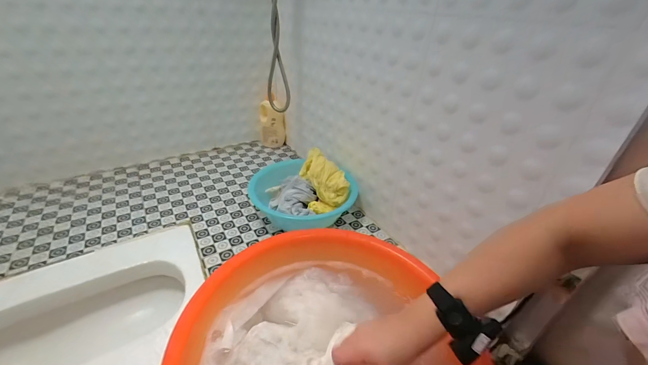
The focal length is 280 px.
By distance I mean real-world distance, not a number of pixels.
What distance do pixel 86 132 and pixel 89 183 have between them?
0.172m

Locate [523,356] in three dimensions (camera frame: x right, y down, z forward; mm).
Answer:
(374, 327, 532)

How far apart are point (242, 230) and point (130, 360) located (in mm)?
378

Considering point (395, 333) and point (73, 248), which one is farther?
point (73, 248)

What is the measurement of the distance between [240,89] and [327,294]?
2.742 ft

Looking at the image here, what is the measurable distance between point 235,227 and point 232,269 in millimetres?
309

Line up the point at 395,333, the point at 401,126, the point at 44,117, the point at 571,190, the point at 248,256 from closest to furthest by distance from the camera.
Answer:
the point at 395,333 < the point at 571,190 < the point at 248,256 < the point at 401,126 < the point at 44,117

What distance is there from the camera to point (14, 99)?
801 millimetres

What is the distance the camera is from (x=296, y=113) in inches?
42.46

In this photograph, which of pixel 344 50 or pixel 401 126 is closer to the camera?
pixel 401 126

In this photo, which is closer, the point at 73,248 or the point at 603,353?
the point at 603,353

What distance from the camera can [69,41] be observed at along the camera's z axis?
2.587ft

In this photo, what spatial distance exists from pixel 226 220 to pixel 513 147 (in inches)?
29.47

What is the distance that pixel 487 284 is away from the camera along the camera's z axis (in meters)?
0.342

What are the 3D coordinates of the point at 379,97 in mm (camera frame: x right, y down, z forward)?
(139, -210, 705)

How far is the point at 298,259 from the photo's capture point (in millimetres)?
630

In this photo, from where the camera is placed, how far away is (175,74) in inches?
38.42

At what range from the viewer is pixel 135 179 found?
1000 millimetres

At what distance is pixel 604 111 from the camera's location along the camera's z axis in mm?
371

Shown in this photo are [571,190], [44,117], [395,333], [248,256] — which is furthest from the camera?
[44,117]

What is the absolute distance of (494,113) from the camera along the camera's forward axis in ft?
1.594

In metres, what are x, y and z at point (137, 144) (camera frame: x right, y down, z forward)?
(-0.663, -0.136, 1.011)

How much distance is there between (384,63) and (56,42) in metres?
0.892
